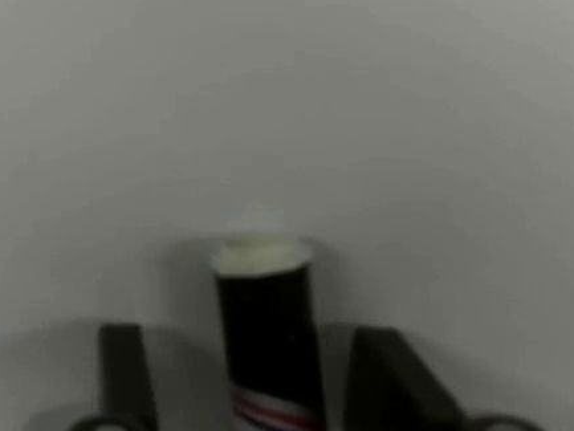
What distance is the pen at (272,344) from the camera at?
0.161 meters

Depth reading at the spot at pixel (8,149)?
0.162 meters

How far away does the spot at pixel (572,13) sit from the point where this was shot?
0.176 meters

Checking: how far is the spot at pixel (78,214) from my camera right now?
0.166 meters

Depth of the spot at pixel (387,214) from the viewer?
0.176 meters

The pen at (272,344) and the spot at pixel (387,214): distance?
0.032 meters

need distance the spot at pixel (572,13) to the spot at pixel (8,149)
0.096 meters

